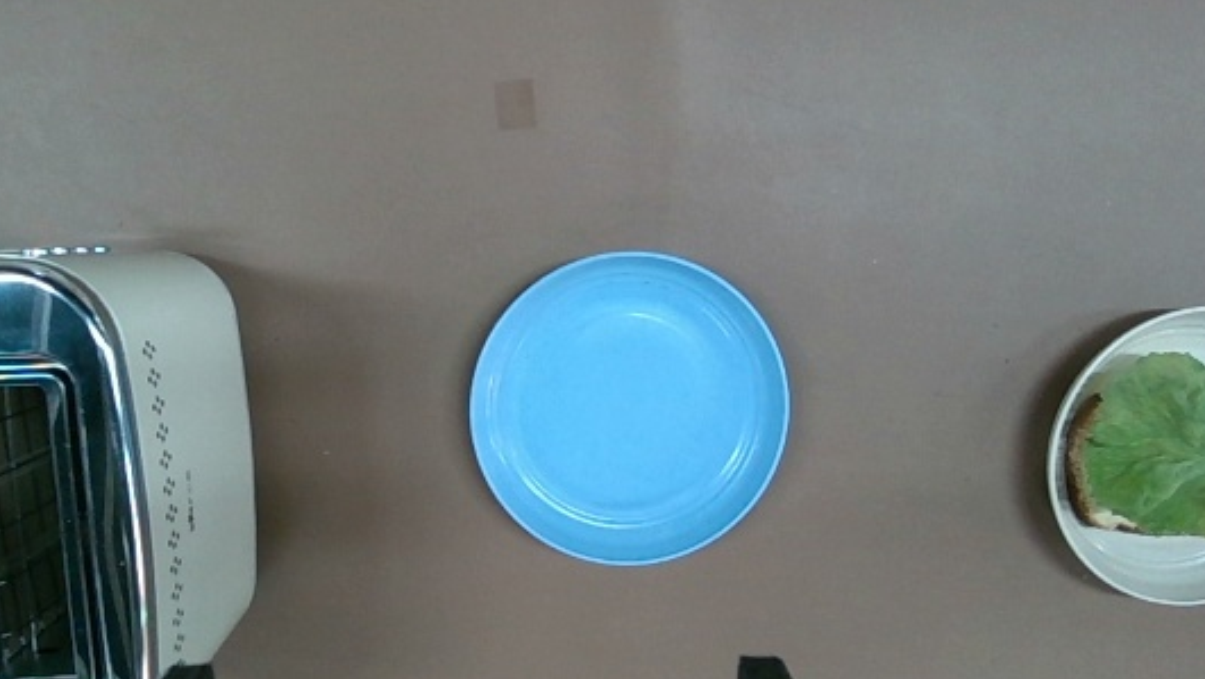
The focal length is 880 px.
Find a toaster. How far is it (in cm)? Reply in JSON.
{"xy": [73, 373], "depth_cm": 37.3}
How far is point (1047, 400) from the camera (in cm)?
57.5
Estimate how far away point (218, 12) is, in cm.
52.5
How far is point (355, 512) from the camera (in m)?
0.569
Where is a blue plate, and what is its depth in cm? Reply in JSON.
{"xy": [629, 389], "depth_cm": 55.7}
